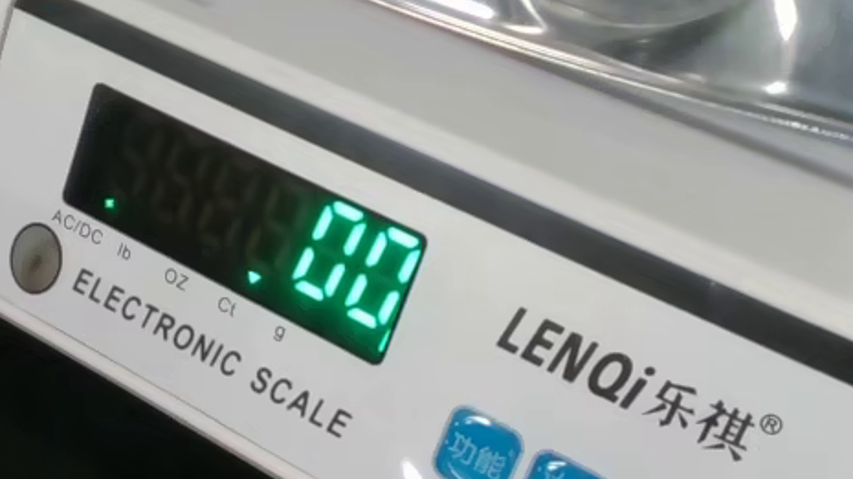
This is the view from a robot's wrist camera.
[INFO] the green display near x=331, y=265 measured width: 1 inch
